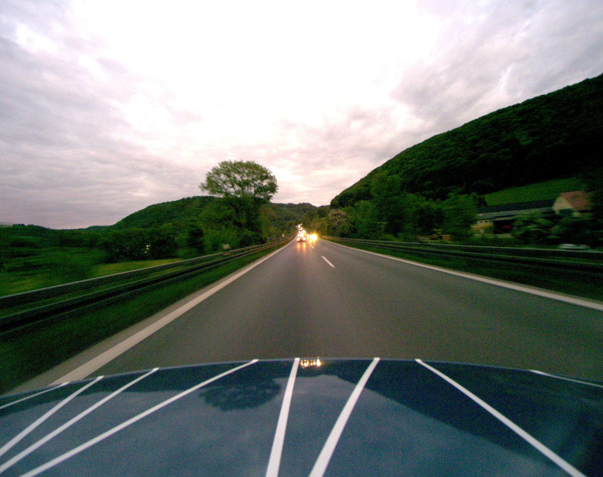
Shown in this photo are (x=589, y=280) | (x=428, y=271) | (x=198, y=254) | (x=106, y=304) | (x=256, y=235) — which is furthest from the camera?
(x=256, y=235)

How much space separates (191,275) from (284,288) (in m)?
3.39

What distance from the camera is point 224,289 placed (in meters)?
7.84

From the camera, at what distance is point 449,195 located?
56313mm

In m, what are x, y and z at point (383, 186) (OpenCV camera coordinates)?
(12.55, -7.97, 36.43)

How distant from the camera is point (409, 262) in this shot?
13291 millimetres

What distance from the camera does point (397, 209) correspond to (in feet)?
118

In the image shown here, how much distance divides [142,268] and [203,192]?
35.7 m

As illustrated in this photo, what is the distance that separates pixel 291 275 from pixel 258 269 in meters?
2.75

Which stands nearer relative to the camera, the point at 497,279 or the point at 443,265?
the point at 497,279

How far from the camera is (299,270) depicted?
11492mm

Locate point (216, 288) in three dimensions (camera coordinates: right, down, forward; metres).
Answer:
(-2.99, 1.72, 8.11)

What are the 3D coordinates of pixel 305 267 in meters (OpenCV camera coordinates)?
(0.18, 1.52, 12.39)

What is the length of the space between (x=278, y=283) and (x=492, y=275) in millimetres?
7262

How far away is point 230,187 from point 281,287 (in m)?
44.8

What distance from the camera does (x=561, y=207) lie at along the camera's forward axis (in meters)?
62.8

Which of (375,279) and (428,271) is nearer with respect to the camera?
(375,279)

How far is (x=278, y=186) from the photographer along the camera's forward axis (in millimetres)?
48496

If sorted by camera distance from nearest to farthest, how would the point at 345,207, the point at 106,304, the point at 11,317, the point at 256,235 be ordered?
1. the point at 11,317
2. the point at 106,304
3. the point at 256,235
4. the point at 345,207

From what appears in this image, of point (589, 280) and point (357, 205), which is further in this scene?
point (357, 205)

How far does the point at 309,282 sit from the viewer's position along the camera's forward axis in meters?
8.53

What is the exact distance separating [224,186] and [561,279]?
44.0m

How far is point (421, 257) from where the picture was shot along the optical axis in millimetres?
13878
